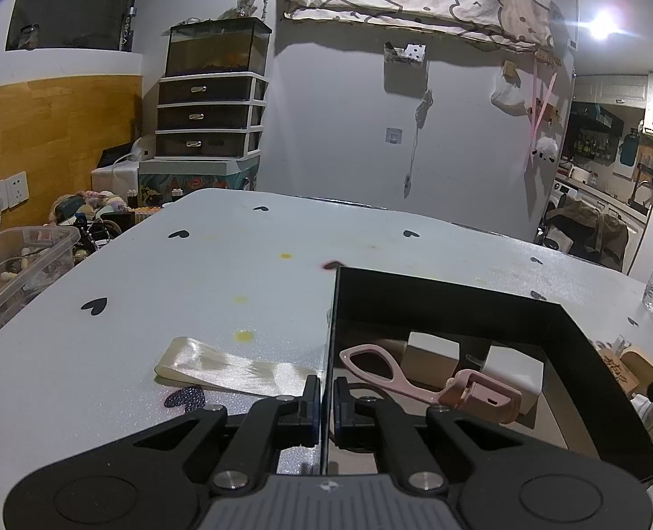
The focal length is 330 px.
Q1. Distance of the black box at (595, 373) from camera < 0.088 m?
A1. Nope.

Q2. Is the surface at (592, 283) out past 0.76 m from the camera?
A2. Nope.

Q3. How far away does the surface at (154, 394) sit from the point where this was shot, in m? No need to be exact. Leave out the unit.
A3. 0.18

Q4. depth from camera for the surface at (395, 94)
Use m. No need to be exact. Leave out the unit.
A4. 1.02

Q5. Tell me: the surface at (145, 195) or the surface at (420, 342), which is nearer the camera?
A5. surface at (420, 342)

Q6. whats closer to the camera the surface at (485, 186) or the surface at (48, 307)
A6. surface at (48, 307)

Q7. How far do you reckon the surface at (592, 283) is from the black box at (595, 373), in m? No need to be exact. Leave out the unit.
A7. 0.43

